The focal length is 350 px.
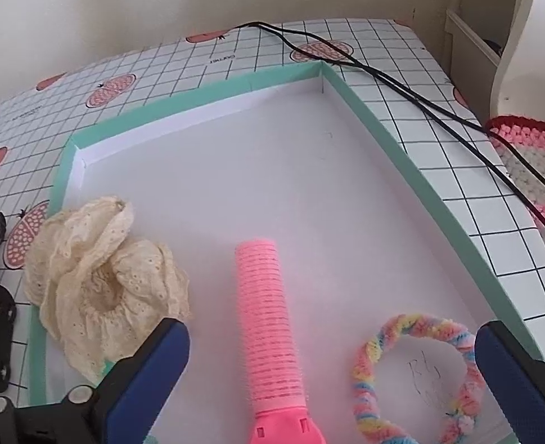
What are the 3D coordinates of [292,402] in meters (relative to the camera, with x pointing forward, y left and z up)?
(0.117, -0.005, -0.067)

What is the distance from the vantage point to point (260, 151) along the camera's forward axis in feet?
0.804

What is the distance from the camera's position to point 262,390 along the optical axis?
0.397 ft

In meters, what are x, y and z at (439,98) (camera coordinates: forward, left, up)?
(0.268, -0.145, 0.111)

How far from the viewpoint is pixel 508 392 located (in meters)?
0.070

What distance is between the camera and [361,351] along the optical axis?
0.141 metres

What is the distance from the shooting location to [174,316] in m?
0.152

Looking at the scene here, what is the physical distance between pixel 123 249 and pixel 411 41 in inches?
14.80

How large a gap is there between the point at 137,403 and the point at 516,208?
229 mm

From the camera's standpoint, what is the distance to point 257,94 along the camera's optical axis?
0.908ft

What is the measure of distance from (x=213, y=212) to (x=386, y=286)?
11.4 cm

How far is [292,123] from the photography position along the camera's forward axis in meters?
0.260

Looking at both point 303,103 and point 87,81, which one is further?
point 87,81

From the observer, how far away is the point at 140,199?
235mm

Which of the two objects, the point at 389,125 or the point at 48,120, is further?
the point at 48,120

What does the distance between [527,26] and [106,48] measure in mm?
594

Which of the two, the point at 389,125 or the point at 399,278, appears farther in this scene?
the point at 389,125

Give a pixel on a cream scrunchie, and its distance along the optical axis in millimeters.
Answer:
(103,279), 173 millimeters
